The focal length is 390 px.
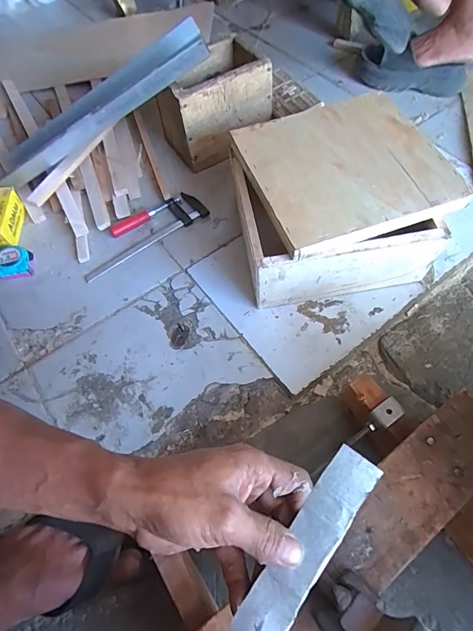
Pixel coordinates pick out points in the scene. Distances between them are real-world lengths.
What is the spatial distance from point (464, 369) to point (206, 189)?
563mm

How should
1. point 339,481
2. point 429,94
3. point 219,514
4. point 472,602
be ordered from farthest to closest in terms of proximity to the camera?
1. point 429,94
2. point 472,602
3. point 339,481
4. point 219,514

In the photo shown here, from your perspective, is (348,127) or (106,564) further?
(348,127)

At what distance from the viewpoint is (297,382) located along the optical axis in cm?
58.3

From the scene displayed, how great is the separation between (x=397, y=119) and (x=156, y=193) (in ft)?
1.51

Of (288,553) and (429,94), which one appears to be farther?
(429,94)

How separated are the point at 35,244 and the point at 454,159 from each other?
2.721 feet

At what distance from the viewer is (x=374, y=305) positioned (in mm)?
630

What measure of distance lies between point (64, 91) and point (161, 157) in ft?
1.28

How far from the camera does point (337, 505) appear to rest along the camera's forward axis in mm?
280

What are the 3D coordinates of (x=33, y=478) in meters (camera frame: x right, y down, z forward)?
(-0.146, 0.117, 0.287)

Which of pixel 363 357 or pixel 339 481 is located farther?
pixel 363 357

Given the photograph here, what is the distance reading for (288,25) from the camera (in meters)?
1.11

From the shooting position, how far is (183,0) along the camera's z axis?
114.0cm

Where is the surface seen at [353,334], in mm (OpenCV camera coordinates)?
(184, 29, 610)

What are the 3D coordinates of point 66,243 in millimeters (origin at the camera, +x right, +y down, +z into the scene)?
(-316, -136, 724)

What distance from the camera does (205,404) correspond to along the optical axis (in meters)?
0.58

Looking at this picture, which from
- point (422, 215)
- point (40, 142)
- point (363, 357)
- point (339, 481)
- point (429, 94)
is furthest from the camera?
point (429, 94)

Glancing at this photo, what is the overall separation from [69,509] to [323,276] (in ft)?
1.43

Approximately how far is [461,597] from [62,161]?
35.76 inches

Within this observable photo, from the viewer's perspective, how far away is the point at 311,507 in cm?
28.3

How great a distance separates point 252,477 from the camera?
0.923 ft

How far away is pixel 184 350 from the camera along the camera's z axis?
61.3 cm
